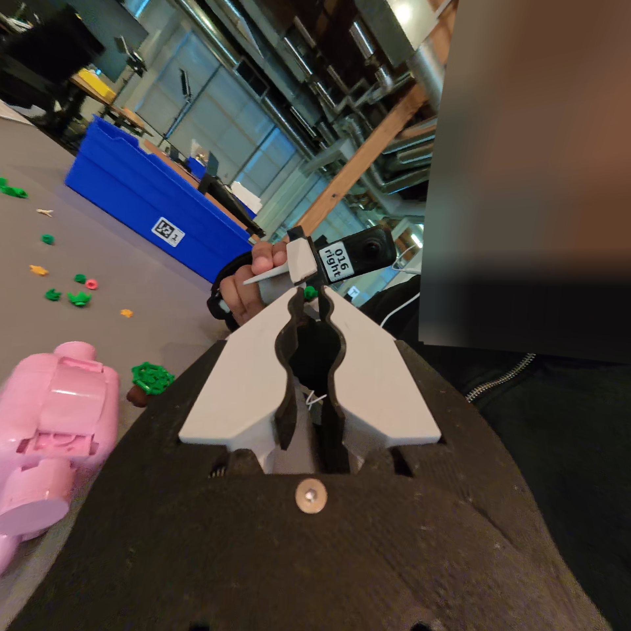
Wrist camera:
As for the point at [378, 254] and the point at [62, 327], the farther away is the point at [378, 254].
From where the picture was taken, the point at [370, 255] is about 1 foot away.
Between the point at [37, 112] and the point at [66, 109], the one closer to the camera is the point at [37, 112].
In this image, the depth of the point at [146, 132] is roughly 12 feet.
